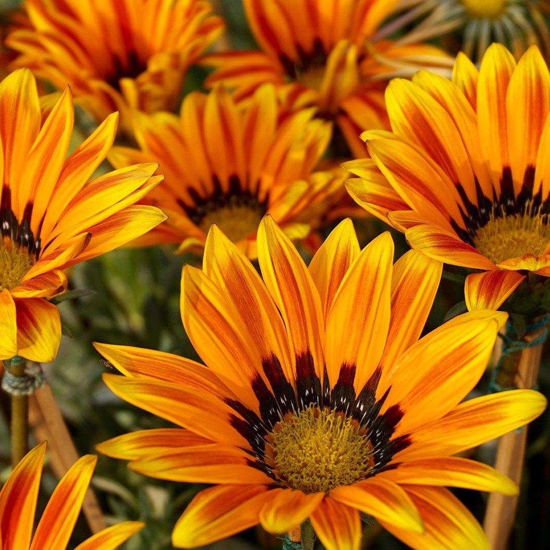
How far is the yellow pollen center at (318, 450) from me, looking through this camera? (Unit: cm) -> 27.6
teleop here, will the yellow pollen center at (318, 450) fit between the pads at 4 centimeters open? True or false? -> true
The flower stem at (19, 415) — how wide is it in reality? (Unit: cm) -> 0.4
